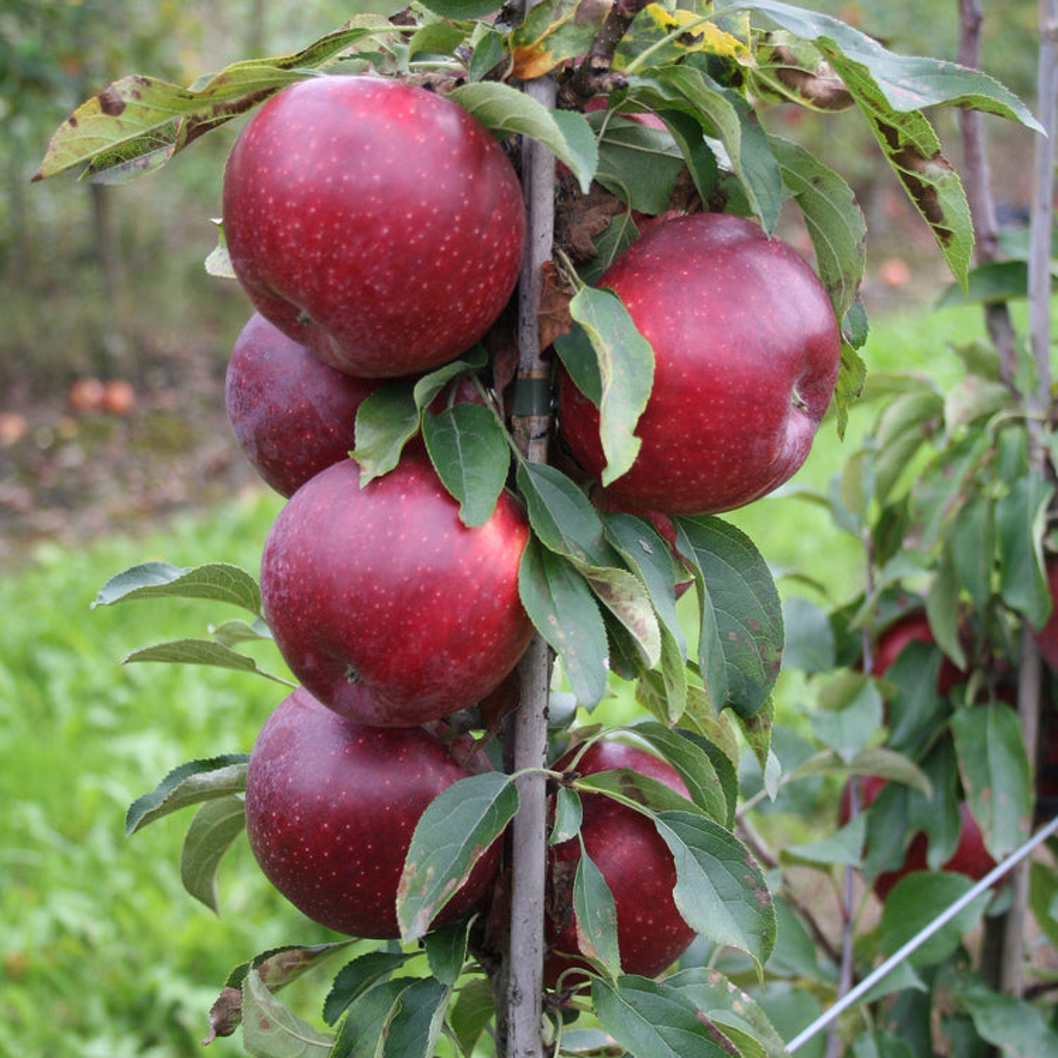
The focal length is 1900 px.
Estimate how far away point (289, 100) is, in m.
0.484
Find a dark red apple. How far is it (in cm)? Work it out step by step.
Pixel: (373, 222)
Edge pixels: (254, 114), (485, 329)
Size in the image = √((485 − 254)² + (329 − 114)²) = 316 px
Physical size ≈ 8.0 cm
Depth = focal length × physical size / size in the image = 1900 × 8.0 / 316 = 48.1 cm
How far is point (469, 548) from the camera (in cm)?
49.7
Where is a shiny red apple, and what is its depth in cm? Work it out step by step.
Pixel: (717, 366)
Edge pixels: (683, 512), (745, 219)
Size in the image = √((745 − 683)² + (512 − 219)²) = 299 px
Physical size ≈ 8.1 cm
Depth = focal length × physical size / size in the image = 1900 × 8.1 / 299 = 51.5 cm
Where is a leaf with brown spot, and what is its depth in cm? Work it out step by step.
Pixel: (179, 110)
Edge pixels: (33, 178), (391, 26)
Size in the image = √((391 − 33)² + (178 − 26)²) = 389 px
Physical size ≈ 10.3 cm
Depth = focal length × physical size / size in the image = 1900 × 10.3 / 389 = 50.3 cm
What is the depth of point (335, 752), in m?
0.539
